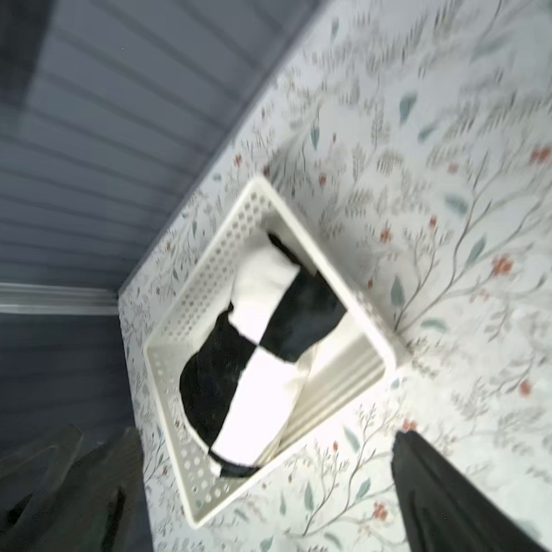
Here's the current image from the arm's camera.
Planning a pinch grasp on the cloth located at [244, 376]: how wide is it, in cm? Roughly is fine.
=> Something like 12cm.
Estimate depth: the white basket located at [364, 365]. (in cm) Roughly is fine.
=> I'd say 35cm.
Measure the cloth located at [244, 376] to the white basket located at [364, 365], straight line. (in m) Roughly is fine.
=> Approximately 0.14m.
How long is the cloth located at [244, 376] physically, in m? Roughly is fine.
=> Best guess, 0.22m.
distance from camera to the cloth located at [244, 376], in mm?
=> The cloth located at [244, 376] sits about 318mm away.
